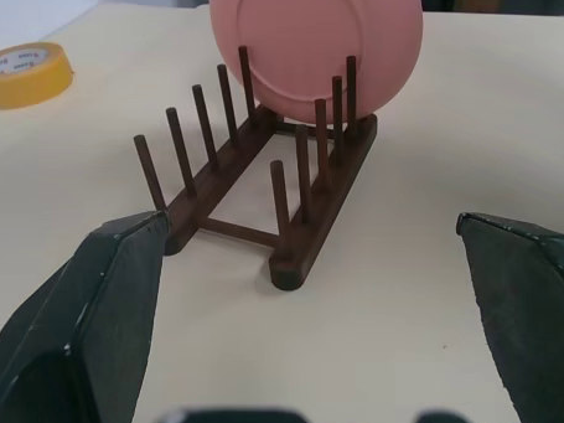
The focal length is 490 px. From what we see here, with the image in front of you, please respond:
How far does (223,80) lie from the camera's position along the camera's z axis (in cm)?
36.7

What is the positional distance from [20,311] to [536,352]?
0.076 metres

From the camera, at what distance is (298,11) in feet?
1.124

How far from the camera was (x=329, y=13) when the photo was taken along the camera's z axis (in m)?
0.335

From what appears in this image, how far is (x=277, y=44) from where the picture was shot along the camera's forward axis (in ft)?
1.195

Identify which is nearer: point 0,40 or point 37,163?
point 37,163

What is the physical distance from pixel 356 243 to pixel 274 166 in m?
0.100

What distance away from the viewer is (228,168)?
383 mm

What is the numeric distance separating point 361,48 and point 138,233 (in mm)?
294

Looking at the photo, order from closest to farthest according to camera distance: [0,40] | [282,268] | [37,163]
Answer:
[282,268], [37,163], [0,40]

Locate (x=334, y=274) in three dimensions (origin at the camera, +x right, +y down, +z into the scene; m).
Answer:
(0.032, 0.039, 0.308)

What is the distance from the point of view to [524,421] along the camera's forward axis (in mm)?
81

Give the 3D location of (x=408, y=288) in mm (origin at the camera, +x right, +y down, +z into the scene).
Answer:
(75, 46, 295)

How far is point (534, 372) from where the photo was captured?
0.078 meters

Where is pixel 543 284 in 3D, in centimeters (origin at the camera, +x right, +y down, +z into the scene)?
(4.0, 1.1, 7.5)

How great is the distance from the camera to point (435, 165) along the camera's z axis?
38.2 cm

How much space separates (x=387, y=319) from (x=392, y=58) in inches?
7.12

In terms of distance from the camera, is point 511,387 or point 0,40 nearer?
point 511,387

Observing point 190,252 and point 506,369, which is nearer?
point 506,369

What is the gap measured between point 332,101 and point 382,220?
91 millimetres

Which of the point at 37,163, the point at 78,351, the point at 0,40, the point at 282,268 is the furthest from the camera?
the point at 0,40

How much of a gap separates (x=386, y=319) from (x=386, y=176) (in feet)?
0.431

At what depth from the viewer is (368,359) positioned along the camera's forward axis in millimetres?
263
